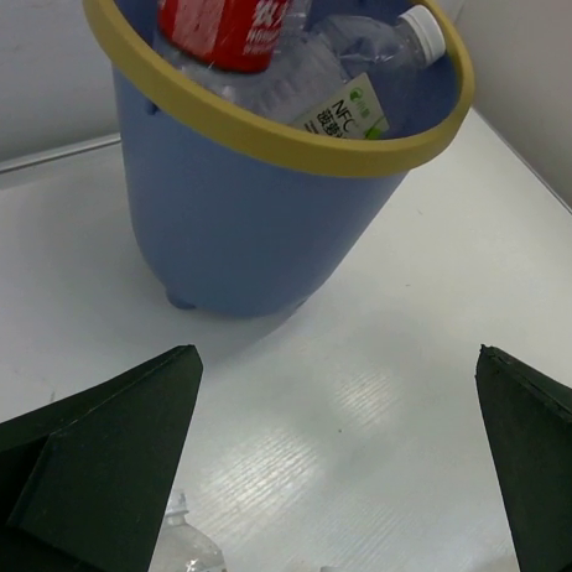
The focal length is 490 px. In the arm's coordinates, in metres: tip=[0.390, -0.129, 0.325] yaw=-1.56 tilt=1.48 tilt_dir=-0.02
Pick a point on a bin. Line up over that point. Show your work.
Bin: pixel (249, 207)
Spot straight below the gripper: (228, 528)
Error right in the picture: about -0.029 m (measured in the arm's xy plane; from this camera angle, the point appears right of the landing spot)
Error up in the picture: about 0.156 m
Picture right, in the arm's axes = (cos(yaw), sin(yaw)) = (cos(-1.56), sin(-1.56)) = (0.011, -1.000)
Picture up, in the arm's axes = (-sin(yaw), cos(yaw)) = (1.000, 0.011)
Move = error right * picture right + error up * picture up = -0.029 * (0.011, -1.000) + 0.156 * (1.000, 0.011) = (0.156, 0.031) m
New position = tip + move = (0.390, -0.129) + (0.156, 0.031) = (0.546, -0.098) m
Distance to move = sqrt(0.156^2 + 0.031^2) = 0.159 m
Lined up before moving (within 0.02 m)? 0.159 >= 0.02, so no
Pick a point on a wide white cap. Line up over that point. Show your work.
Wide white cap: pixel (431, 42)
Spot straight below the gripper: (228, 528)
Error right in the picture: about 0.073 m
Error up in the picture: about 0.267 m
Picture right, in the arm's axes = (cos(yaw), sin(yaw)) = (cos(-1.56), sin(-1.56)) = (0.011, -1.000)
Picture up, in the arm's axes = (-sin(yaw), cos(yaw)) = (1.000, 0.011)
Move = error right * picture right + error up * picture up = 0.073 * (0.011, -1.000) + 0.267 * (1.000, 0.011) = (0.268, -0.070) m
New position = tip + move = (0.390, -0.129) + (0.268, -0.070) = (0.658, -0.199) m
Distance to move = sqrt(0.268^2 + (-0.070)^2) = 0.277 m
Lined up before moving (within 0.02 m)? 0.277 >= 0.02, so no
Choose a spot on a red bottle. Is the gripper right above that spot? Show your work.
Red bottle: pixel (228, 34)
Spot straight below the gripper: (228, 528)
Error right in the picture: about -0.060 m
Error up in the picture: about 0.233 m
Picture right, in the arm's axes = (cos(yaw), sin(yaw)) = (cos(-1.56), sin(-1.56)) = (0.011, -1.000)
Picture up, in the arm's axes = (-sin(yaw), cos(yaw)) = (1.000, 0.011)
Move = error right * picture right + error up * picture up = -0.060 * (0.011, -1.000) + 0.233 * (1.000, 0.011) = (0.232, 0.063) m
New position = tip + move = (0.390, -0.129) + (0.232, 0.063) = (0.622, -0.066) m
Distance to move = sqrt(0.232^2 + 0.063^2) = 0.240 m
Lined up (within 0.02 m)? 0.240 >= 0.02, so no
